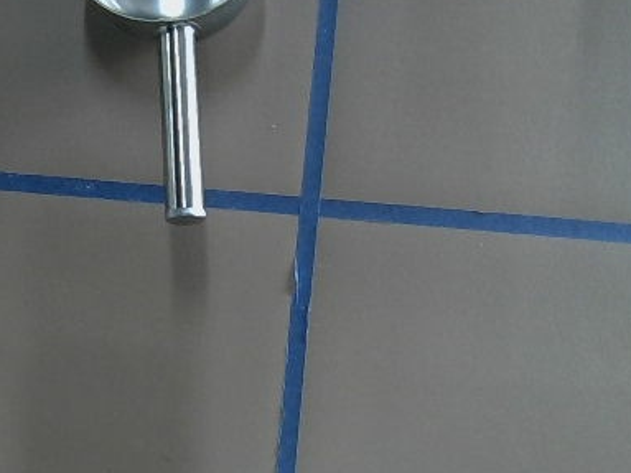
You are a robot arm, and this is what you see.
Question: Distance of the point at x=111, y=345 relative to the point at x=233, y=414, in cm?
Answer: 7.3

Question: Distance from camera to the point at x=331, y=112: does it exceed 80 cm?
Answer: nope

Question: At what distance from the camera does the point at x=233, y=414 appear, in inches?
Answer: 15.3

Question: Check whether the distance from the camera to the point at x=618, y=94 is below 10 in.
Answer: nope

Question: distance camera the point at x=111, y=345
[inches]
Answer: 15.3

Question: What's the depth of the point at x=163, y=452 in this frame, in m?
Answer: 0.386

